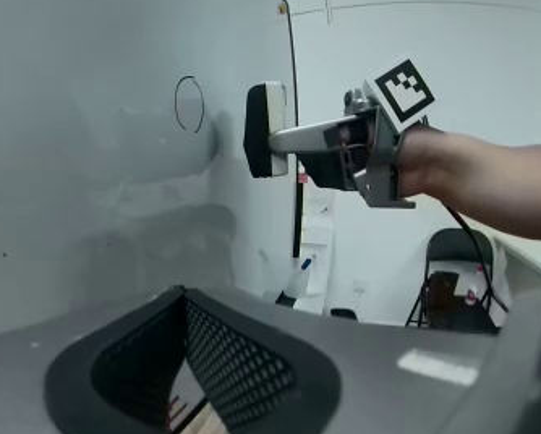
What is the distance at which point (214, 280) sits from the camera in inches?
13.95

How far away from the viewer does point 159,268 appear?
235 mm

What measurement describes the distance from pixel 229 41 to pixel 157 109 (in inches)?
8.22

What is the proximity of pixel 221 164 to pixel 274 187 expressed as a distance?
0.864ft

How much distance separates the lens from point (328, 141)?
0.258 m

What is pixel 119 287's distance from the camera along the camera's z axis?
0.612 feet

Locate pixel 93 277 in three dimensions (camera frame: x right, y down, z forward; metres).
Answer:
(-0.133, 0.055, 0.158)

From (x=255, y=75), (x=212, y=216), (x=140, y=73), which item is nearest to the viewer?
(x=140, y=73)

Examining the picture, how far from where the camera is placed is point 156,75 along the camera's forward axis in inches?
7.37

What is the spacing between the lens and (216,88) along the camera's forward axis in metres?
0.294

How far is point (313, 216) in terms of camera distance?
1.560 m

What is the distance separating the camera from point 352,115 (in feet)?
0.843

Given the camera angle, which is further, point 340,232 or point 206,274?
point 340,232

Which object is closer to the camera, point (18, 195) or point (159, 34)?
point (18, 195)

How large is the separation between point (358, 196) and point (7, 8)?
173.8 centimetres

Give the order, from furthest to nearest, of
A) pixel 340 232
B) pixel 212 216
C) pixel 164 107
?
1. pixel 340 232
2. pixel 212 216
3. pixel 164 107

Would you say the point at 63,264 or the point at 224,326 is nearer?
the point at 224,326

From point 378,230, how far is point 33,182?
5.839 feet

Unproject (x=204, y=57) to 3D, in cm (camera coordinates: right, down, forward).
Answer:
(-7.0, -20.0, 25.9)

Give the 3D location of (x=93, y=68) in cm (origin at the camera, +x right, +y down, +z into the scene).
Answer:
(-12.3, -10.8, 12.4)

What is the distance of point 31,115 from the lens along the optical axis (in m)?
0.090

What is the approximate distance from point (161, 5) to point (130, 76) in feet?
0.329

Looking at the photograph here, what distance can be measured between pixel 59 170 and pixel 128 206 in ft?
0.234
